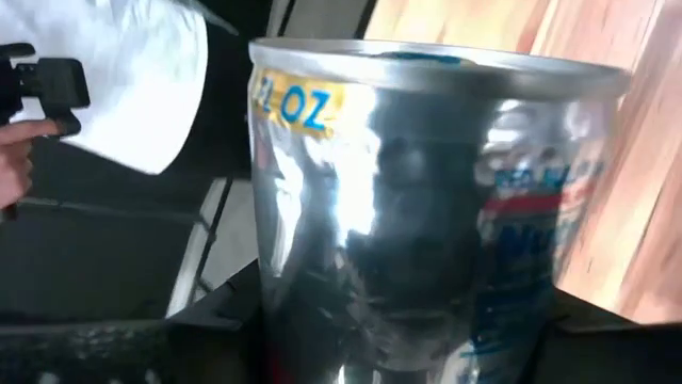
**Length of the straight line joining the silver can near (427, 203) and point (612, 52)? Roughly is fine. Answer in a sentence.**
From the silver can near (427, 203) to point (612, 52) it is 35 centimeters.

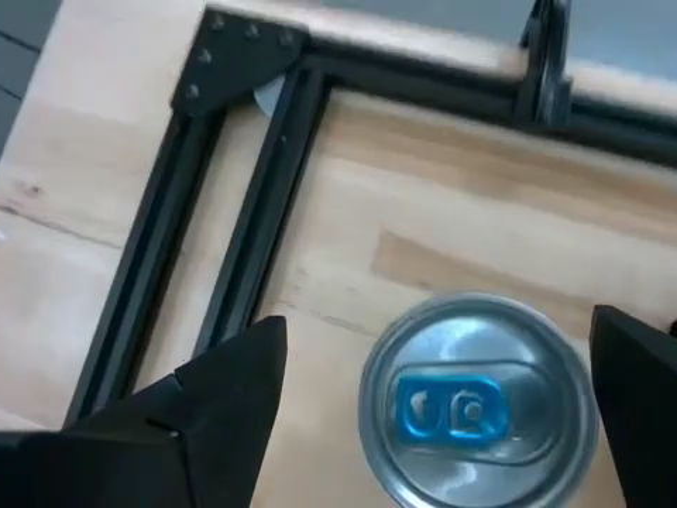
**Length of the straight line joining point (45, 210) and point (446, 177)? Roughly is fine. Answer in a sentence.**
From point (45, 210) to point (446, 177) it is 23 centimeters.

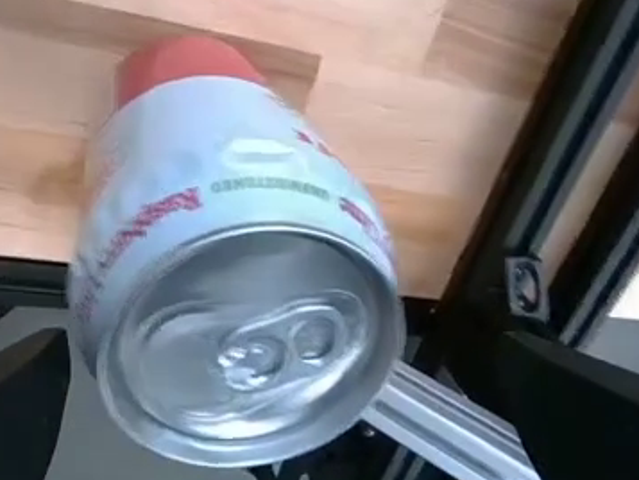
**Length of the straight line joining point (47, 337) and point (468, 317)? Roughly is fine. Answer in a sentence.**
From point (47, 337) to point (468, 317) it is 21 centimeters.

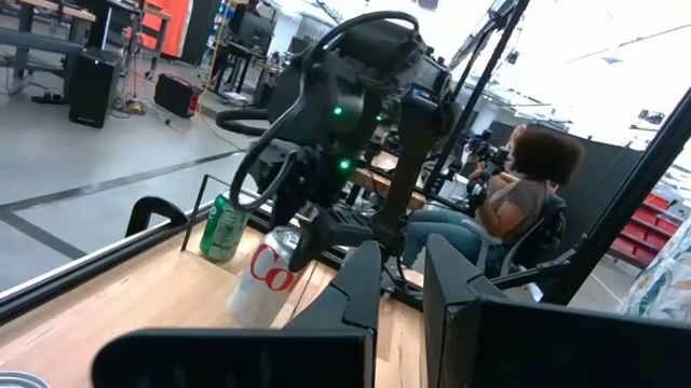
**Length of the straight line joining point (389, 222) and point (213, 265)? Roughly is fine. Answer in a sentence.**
From point (389, 222) to point (213, 265) it is 33 centimeters.

